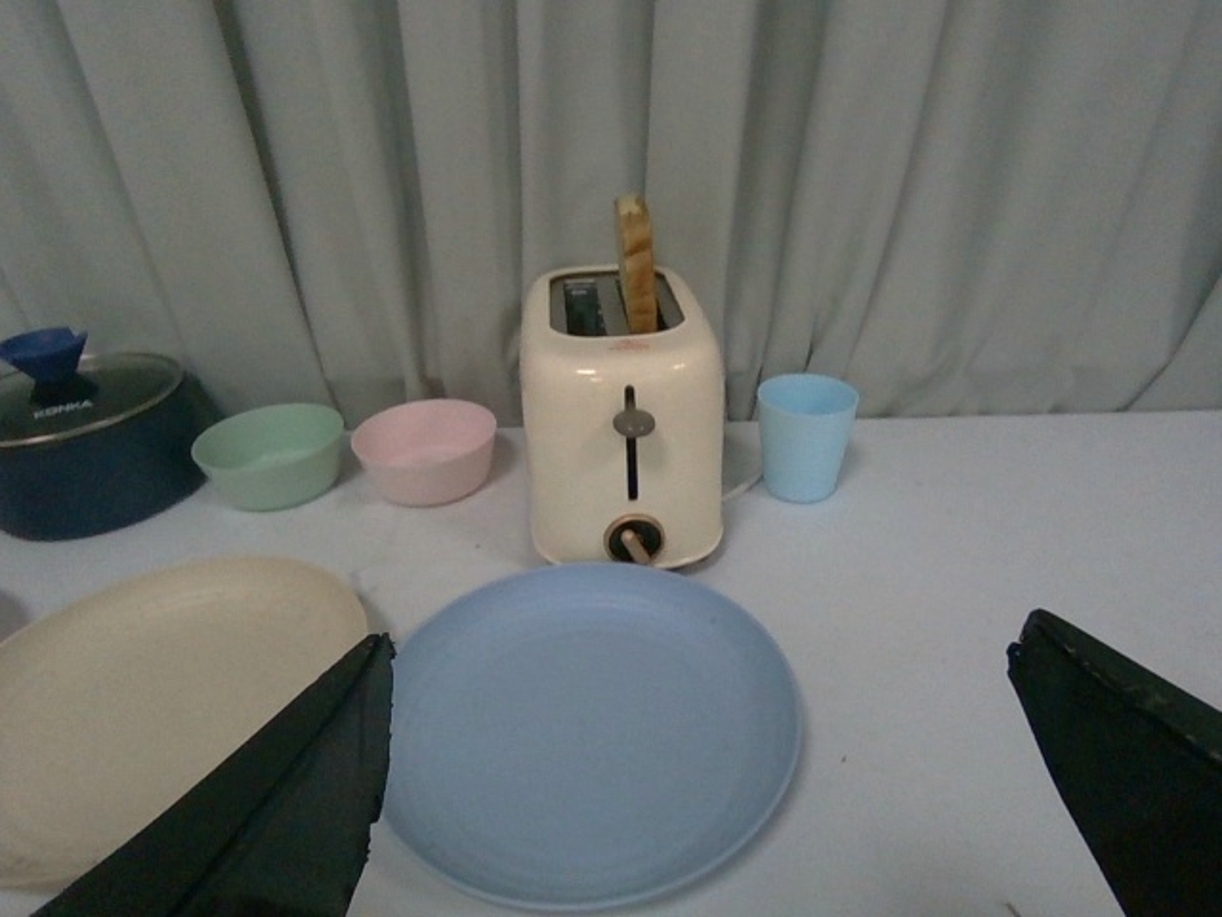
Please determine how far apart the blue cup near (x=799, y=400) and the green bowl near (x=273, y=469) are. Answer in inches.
16.6 inches
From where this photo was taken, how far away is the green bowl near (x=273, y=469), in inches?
23.1 inches
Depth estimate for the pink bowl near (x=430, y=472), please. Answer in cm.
59.0 centimetres
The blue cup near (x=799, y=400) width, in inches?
2.6 inches
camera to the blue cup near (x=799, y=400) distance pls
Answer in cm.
62.5 centimetres
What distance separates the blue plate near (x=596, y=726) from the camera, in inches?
16.2 inches
